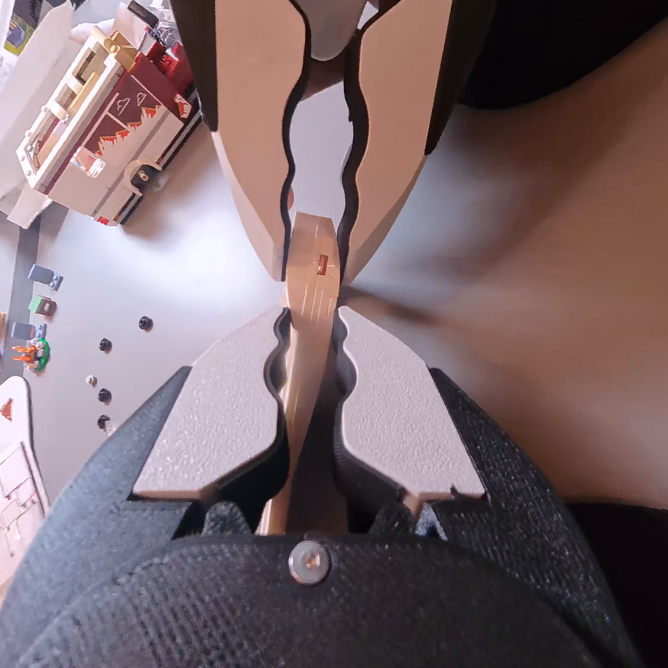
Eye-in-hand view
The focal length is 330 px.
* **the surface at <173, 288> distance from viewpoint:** 0.250 metres
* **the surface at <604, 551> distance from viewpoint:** 0.118 metres
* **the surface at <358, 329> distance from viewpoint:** 0.113 metres
